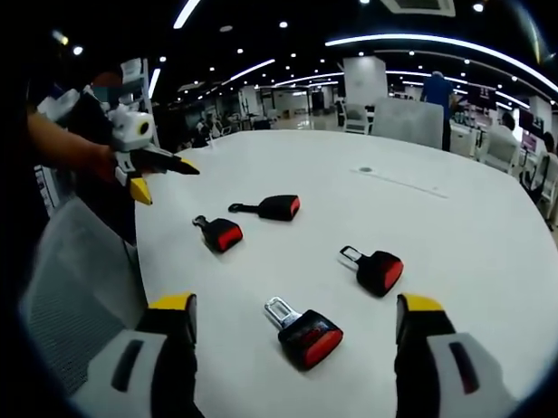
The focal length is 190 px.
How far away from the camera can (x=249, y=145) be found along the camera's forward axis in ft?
3.553

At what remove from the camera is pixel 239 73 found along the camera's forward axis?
5136 millimetres

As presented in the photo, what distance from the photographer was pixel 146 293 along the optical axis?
0.231 metres

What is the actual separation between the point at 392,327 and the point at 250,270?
202 millimetres

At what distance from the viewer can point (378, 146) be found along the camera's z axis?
77.3 cm

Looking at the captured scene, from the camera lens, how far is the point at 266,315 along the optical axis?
19.5 cm

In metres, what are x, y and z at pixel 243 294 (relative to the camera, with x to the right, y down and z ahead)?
(-0.047, 0.110, 0.226)

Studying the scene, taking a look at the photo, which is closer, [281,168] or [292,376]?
[292,376]

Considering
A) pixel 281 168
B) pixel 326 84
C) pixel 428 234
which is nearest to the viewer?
pixel 428 234

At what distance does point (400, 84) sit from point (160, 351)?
23.505 feet

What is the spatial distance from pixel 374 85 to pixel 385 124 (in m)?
4.559

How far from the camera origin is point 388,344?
0.134 m

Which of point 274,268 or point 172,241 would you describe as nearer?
point 274,268

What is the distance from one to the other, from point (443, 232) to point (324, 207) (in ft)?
0.801

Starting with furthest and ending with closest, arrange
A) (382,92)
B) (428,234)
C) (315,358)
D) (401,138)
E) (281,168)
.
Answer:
(382,92)
(401,138)
(281,168)
(428,234)
(315,358)

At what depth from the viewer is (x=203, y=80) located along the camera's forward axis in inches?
196.65

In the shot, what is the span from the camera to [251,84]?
219.29 inches

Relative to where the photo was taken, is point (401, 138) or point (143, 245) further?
point (401, 138)

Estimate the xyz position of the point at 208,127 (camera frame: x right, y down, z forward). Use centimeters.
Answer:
(-220.1, -254.3, 528.0)

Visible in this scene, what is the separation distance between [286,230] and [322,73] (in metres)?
6.578

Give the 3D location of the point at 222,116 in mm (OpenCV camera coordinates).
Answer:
(-1861, -3006, 5498)

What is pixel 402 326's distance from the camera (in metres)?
0.072

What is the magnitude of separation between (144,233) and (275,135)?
3.585 feet
